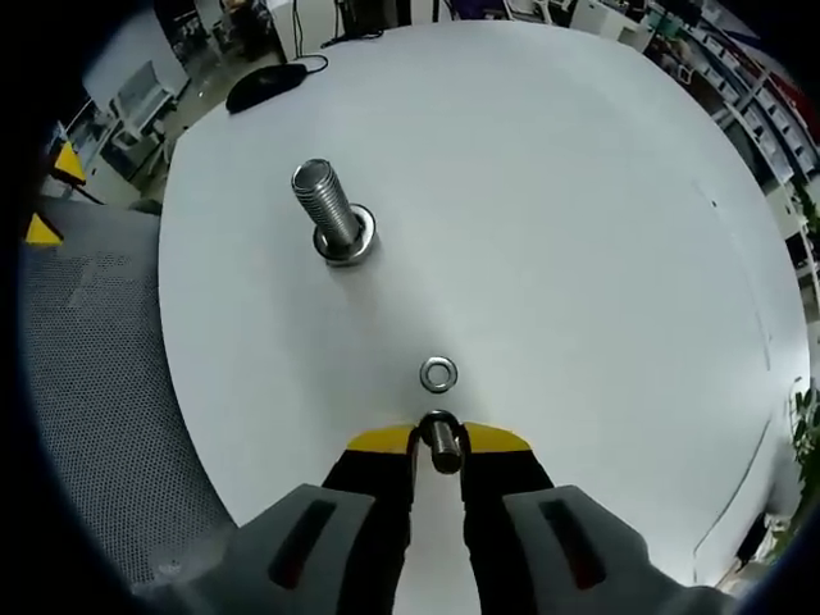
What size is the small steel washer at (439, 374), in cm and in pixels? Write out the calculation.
Real size ≈ 1.9 cm
Edges: (419, 374), (456, 374)
Size in pixels = 456 − 419 = 37 px
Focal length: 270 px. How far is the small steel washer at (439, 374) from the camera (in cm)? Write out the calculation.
Distance from the camera = focal length × real size ÷ size in pixels = 270 × 1.9 ÷ 37 = 13.9 cm
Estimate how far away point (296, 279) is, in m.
0.152
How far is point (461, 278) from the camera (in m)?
0.151
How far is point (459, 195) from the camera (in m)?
0.164
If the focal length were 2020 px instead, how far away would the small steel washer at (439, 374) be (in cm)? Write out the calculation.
Distance from the camera = focal length × real size ÷ size in pixels = 2020 × 1.9 ÷ 37 = 103.7 cm
